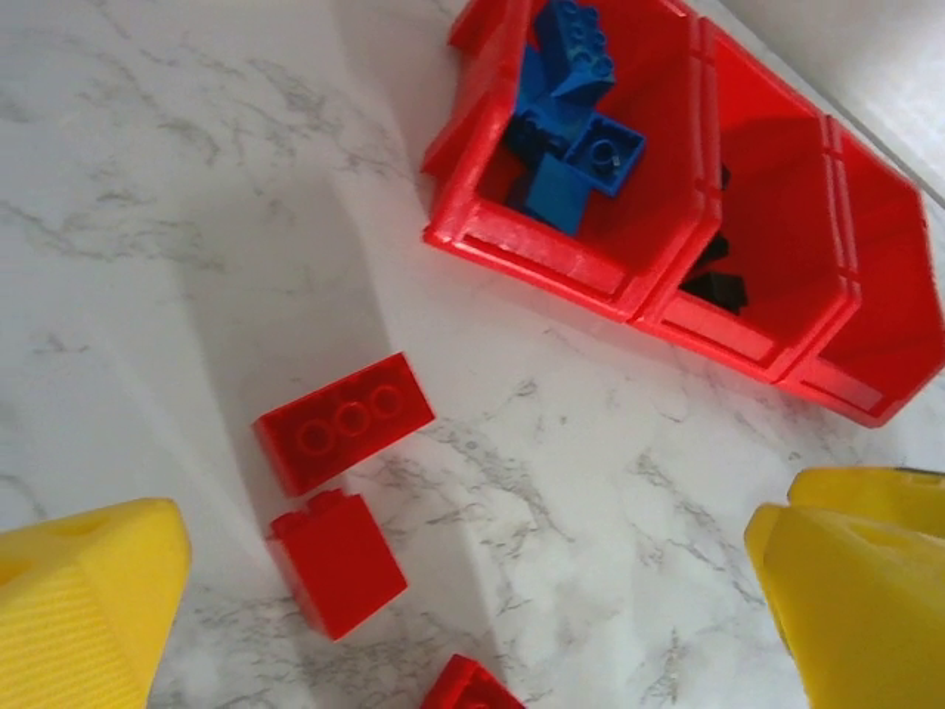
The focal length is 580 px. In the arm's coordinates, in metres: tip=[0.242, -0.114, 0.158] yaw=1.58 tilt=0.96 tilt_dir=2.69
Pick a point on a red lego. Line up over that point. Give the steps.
Red lego: pixel (327, 432)
Going straight down, the gripper lands at: (285, 532)
Gap right in the image ≈ 0.013 m
Gap up in the image ≈ 0.037 m
Image right, in the arm's axes = (cos(yaw), sin(yaw)) = (cos(1.58), sin(1.58)) = (-0.009, 1.000)
Image up, in the arm's axes = (-sin(yaw), cos(yaw)) = (-1.000, -0.009)
Move = gap right × image right + gap up × image up = 0.013 × (-0.009, 1.000) + 0.037 × (-1.000, -0.009) = (-0.037, 0.013) m
New position = tip + move = (0.242, -0.114) + (-0.037, 0.013) = (0.205, -0.101) m
Length of the move = √((-0.037)² + 0.013²) = 0.039 m
Lined up to begin with (within 0.02 m)? 0.039 ≥ 0.02, so no
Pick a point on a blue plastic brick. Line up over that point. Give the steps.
Blue plastic brick: pixel (572, 40)
Going straight down, the gripper lands at: (285, 532)
Gap right in the image ≈ 0.112 m
Gap up in the image ≈ 0.246 m
Image right, in the arm's axes = (cos(yaw), sin(yaw)) = (cos(1.58), sin(1.58)) = (-0.009, 1.000)
Image up, in the arm's axes = (-sin(yaw), cos(yaw)) = (-1.000, -0.009)
Move = gap right × image right + gap up × image up = 0.112 × (-0.009, 1.000) + 0.246 × (-1.000, -0.009) = (-0.247, 0.110) m
New position = tip + move = (0.242, -0.114) + (-0.247, 0.110) = (-0.005, -0.004) m
Length of the move = √((-0.247)² + 0.110²) = 0.270 m
Lined up to begin with (within 0.02 m)? 0.270 ≥ 0.02, so no
